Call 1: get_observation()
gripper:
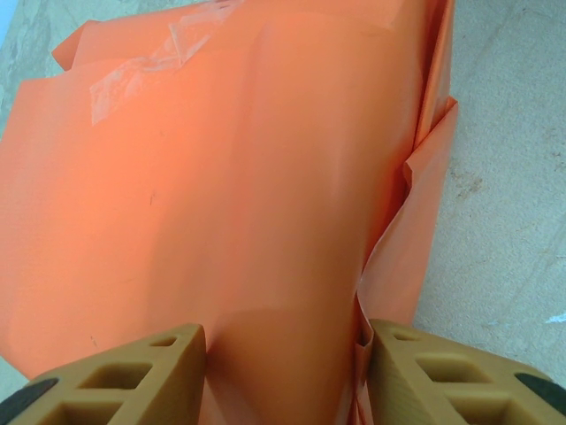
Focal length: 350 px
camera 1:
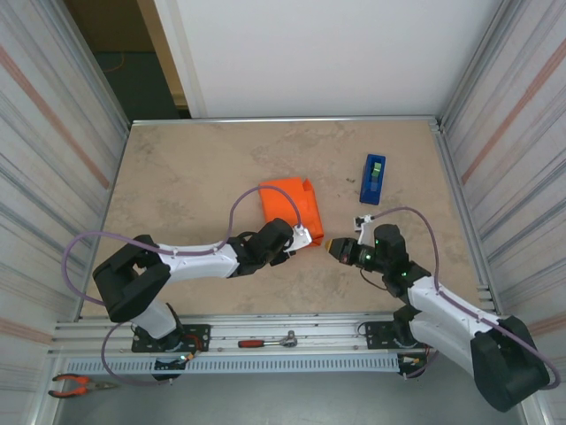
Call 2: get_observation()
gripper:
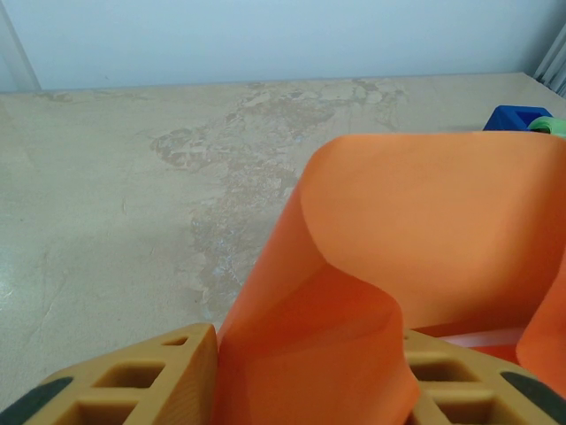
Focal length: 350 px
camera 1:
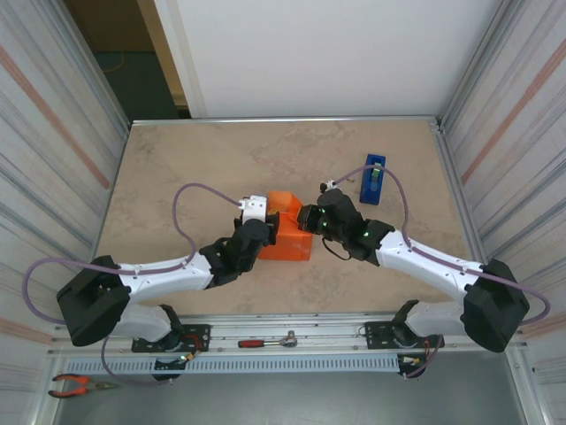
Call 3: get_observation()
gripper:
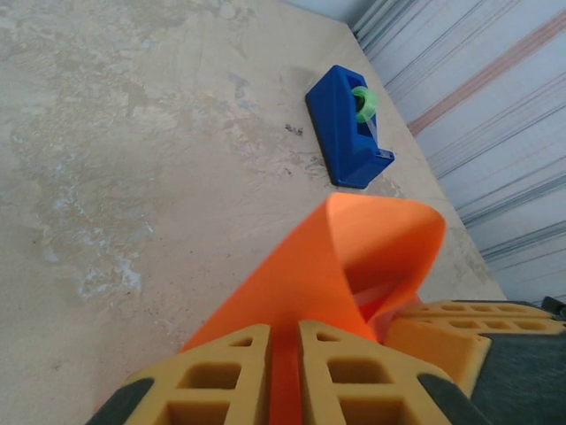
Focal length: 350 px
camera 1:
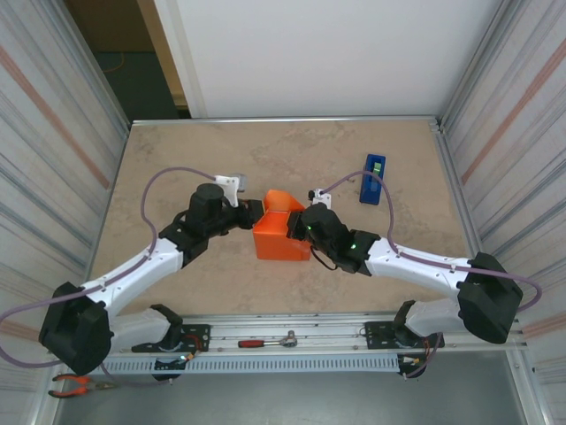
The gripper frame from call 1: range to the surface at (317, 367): 7.5 cm
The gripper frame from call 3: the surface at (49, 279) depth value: 22.4 cm
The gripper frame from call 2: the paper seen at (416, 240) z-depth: 8.4 cm
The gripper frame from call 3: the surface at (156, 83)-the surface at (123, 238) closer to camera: The surface at (123, 238)
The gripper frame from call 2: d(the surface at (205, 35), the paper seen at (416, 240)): 54.4 cm
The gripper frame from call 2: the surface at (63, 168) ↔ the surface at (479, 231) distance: 40.2 cm
